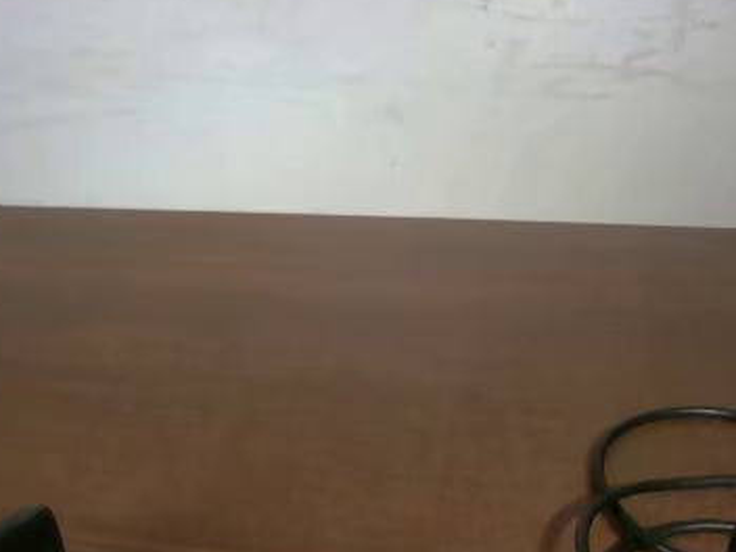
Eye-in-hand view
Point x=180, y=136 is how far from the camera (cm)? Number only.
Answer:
63.3
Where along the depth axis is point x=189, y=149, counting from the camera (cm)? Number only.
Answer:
63.7
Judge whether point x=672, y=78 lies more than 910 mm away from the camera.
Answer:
Nope.
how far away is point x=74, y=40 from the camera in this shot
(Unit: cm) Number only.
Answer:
60.7
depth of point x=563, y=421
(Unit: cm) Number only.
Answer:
37.1
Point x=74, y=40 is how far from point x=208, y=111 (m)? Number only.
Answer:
0.127
